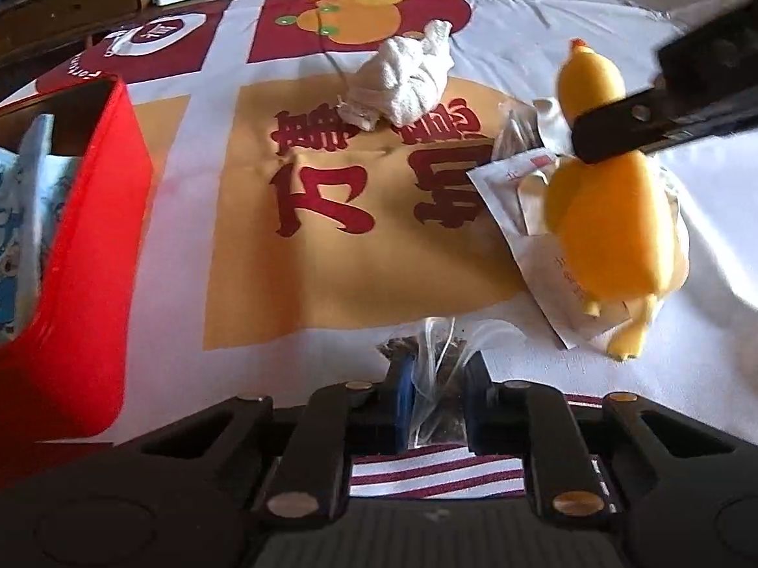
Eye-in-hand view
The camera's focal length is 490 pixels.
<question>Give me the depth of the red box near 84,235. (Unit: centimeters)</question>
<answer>16 cm</answer>
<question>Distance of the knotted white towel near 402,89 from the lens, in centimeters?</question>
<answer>28 cm</answer>
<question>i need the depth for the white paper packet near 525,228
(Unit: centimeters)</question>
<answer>22 cm</answer>
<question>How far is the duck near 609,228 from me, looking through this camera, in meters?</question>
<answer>0.16 m</answer>
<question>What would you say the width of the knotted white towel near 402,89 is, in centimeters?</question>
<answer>5 cm</answer>
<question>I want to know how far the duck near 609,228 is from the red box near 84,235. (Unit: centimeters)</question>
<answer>20 cm</answer>
